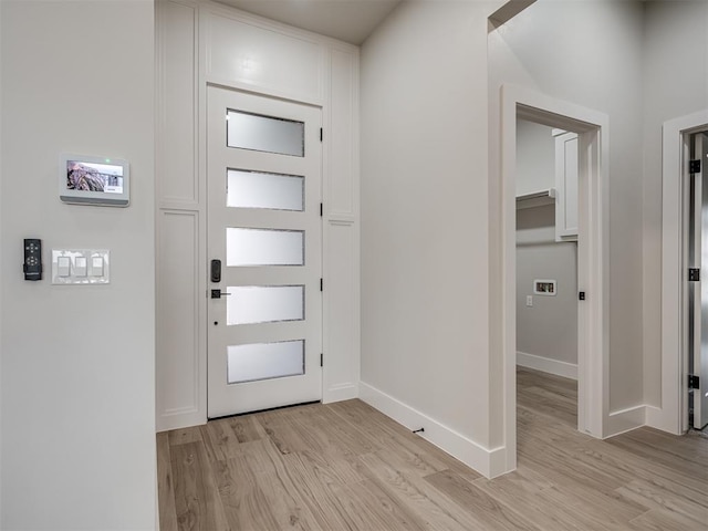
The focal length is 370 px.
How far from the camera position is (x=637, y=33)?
275 centimetres

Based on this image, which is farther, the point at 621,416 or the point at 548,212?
the point at 548,212

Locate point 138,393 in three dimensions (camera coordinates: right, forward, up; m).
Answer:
(-0.75, 1.29, -0.45)

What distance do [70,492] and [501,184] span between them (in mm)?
2291

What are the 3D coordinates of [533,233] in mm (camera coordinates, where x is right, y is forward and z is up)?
(2053, 4223, 360)

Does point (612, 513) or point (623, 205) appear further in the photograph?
point (623, 205)

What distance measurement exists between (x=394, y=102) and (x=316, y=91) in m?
0.73

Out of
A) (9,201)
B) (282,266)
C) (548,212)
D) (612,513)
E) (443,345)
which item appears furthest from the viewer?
(548,212)

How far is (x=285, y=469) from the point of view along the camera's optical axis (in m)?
2.10

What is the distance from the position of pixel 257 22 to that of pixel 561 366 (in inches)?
168

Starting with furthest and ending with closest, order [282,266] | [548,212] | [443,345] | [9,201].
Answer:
[548,212] → [282,266] → [443,345] → [9,201]

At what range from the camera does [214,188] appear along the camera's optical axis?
2.77 metres

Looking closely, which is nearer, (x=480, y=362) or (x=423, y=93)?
(x=480, y=362)

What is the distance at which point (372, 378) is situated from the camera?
313 centimetres

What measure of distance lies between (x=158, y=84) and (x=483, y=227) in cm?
239

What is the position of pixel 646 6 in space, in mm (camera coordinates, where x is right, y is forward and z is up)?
(2187, 2764, 1939)

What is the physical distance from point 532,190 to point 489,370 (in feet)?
9.55

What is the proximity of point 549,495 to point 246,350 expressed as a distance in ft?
7.16

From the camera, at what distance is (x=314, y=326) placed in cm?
315

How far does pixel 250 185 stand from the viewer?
2.95 meters

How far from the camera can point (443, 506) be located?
5.83 feet

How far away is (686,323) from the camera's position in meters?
2.60

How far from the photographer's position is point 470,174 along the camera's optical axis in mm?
2133
